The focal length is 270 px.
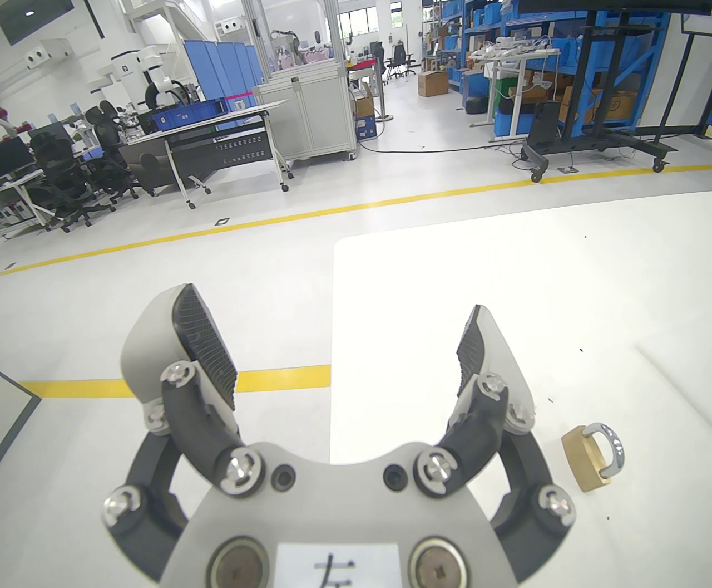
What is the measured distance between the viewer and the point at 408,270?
1.395 feet

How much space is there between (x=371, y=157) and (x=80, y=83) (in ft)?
18.029

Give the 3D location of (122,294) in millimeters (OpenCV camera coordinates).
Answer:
(-1611, -5, 1844)

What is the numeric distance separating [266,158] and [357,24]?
5.128 m

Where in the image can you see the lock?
(590,457)

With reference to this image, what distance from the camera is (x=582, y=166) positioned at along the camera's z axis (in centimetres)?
196.5

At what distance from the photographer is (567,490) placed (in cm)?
20.8

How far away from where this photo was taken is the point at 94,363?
4.647 ft

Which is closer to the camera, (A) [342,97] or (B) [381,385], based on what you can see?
(B) [381,385]

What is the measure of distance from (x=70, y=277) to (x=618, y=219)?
3.389m

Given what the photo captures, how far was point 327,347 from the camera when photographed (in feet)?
3.932

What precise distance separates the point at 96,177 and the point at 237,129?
8.482 feet

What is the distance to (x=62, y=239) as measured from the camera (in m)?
2.931

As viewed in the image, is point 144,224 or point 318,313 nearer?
point 318,313

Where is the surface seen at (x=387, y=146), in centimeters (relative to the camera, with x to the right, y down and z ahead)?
(48.3, -171.4, 303.1)

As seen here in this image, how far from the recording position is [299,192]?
2.524m

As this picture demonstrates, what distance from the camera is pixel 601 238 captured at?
15.85 inches

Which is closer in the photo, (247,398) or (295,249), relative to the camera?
(247,398)
